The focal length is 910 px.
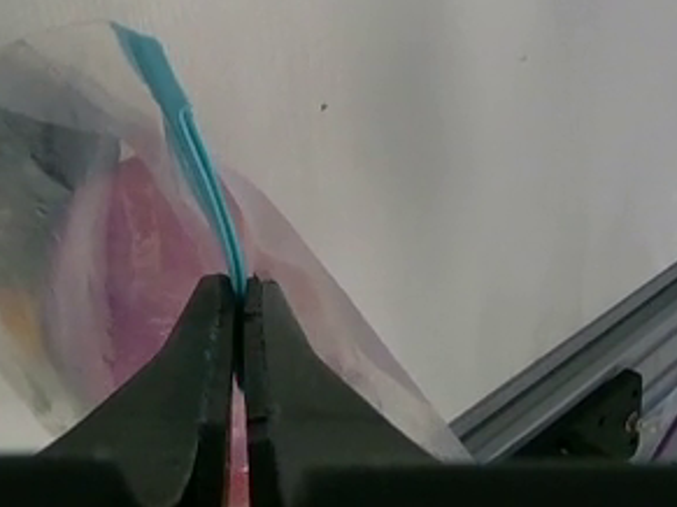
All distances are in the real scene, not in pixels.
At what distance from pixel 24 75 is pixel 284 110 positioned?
12.8 cm

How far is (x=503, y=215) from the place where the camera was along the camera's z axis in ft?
1.63

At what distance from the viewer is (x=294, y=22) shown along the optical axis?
0.36 m

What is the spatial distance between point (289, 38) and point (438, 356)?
0.667 feet

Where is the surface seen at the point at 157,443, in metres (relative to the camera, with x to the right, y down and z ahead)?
(-0.016, 0.017, 0.081)

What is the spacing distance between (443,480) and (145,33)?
0.30 m

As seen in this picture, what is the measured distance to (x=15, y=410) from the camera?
1.047 ft

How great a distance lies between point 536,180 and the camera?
0.51 metres

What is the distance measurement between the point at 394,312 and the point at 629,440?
27.3 centimetres

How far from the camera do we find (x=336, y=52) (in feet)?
1.25

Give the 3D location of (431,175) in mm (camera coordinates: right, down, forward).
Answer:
(44, -38, 445)

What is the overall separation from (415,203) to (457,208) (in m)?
0.03

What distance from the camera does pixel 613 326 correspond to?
2.076ft

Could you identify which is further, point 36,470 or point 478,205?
point 478,205

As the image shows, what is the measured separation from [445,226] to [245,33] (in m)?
0.17

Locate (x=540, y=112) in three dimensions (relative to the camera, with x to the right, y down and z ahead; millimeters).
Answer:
(108, -77, 495)

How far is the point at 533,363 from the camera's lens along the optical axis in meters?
0.56

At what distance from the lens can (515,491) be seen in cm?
3.4

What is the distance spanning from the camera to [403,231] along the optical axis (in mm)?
442
